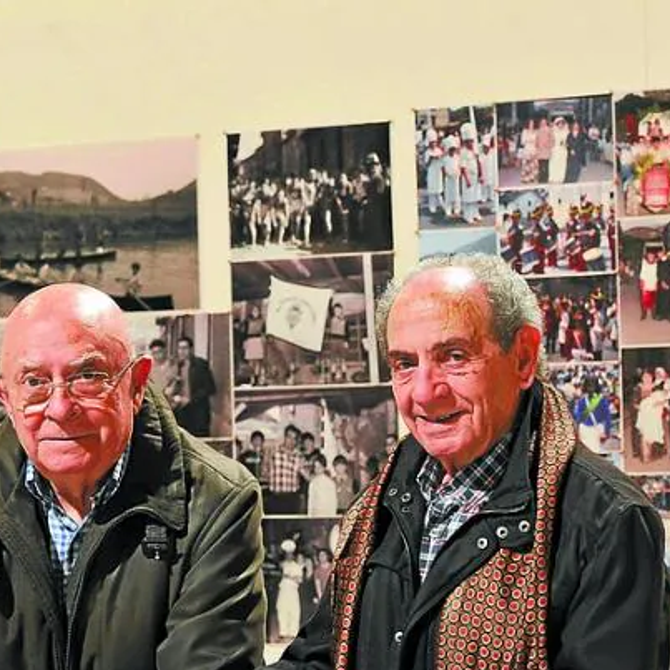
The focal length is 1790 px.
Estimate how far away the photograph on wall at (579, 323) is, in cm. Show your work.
Endpoints: (532, 290), (616, 290)
Physical span: about 19.2 cm
Span in the image = 616 - 532 = 84 px
Depth = focal length * physical span / span in the image = 1790 * 19.2 / 84 = 409.1 cm
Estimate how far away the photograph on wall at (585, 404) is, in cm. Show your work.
Endpoints: (596, 362), (596, 452)
Physical span: about 20.6 cm
Span in the image = 452 - 362 = 90 px
Depth = focal length * physical span / span in the image = 1790 * 20.6 / 90 = 409.7 cm
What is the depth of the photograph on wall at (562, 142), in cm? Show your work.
Endpoints: (496, 141), (613, 141)
Physical span: about 26.6 cm
Span in the image = 613 - 496 = 117 px
Depth = focal length * physical span / span in the image = 1790 * 26.6 / 117 = 407.0 cm
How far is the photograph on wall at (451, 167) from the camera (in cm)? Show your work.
Endpoints: (456, 107), (456, 227)
Physical span: about 27.5 cm
Span in the image = 227 - 107 = 120 px
Depth = focal length * physical span / span in the image = 1790 * 27.5 / 120 = 410.2 cm
